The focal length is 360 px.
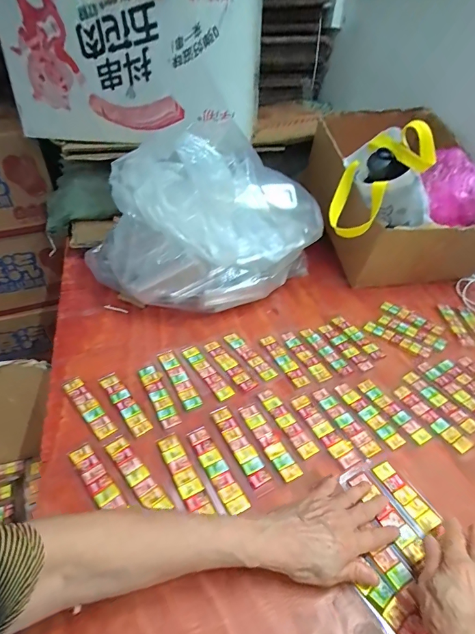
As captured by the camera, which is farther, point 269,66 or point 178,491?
point 269,66

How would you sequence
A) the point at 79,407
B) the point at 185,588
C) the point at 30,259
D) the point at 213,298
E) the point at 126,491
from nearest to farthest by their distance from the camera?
the point at 185,588
the point at 126,491
the point at 79,407
the point at 213,298
the point at 30,259

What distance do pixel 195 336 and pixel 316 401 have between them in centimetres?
23.9

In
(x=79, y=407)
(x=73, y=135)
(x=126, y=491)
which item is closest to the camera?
(x=126, y=491)

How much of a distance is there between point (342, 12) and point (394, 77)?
27.9cm

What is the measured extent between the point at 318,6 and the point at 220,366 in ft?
4.082

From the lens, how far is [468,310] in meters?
0.737

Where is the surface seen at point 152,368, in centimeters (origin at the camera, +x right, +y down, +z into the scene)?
(-13.5, 8.3, 58.2)

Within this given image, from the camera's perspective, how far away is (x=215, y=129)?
692 millimetres

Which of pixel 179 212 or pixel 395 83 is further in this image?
pixel 395 83

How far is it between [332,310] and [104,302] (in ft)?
1.472

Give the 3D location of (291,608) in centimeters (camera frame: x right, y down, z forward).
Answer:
(5.3, 28.8, 36.0)

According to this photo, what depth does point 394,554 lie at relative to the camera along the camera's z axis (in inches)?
15.36

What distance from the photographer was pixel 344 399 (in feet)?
1.812

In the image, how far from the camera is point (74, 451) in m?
0.466

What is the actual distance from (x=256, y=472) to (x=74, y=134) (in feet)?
2.703

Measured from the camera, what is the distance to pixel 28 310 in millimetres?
1257

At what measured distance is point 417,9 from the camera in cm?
103.2

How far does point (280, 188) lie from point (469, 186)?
1.249 ft

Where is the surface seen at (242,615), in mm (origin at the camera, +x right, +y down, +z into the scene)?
(5, 290, 354)

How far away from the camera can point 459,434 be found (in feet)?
1.679

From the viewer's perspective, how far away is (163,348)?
61.9cm

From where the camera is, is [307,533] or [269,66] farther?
[269,66]
